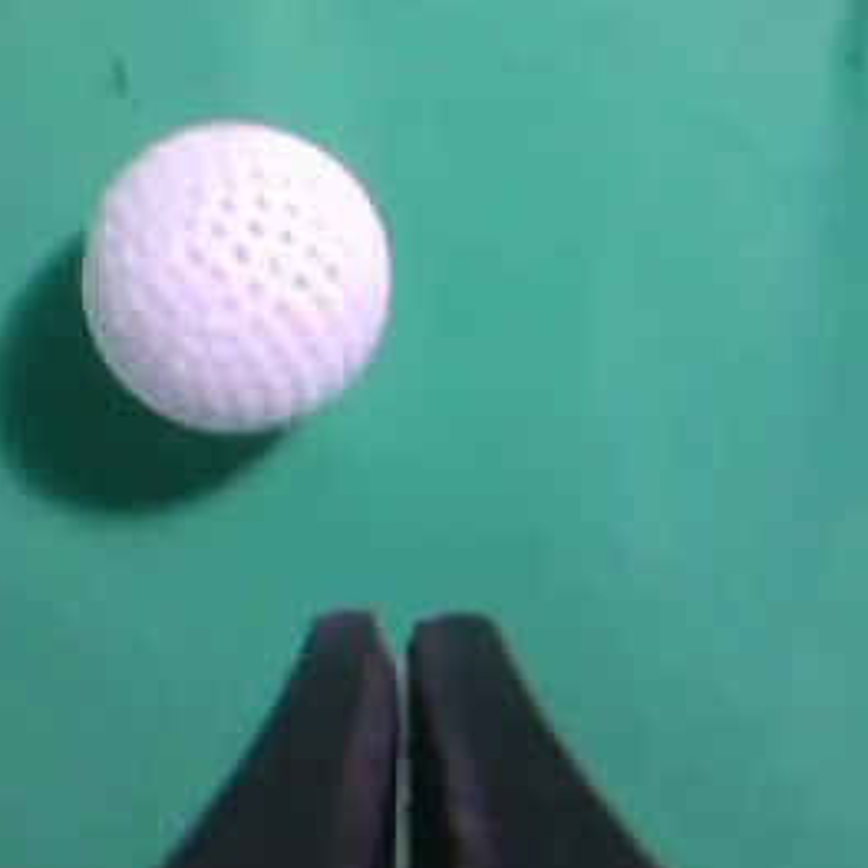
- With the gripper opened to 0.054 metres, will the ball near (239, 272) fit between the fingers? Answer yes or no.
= yes
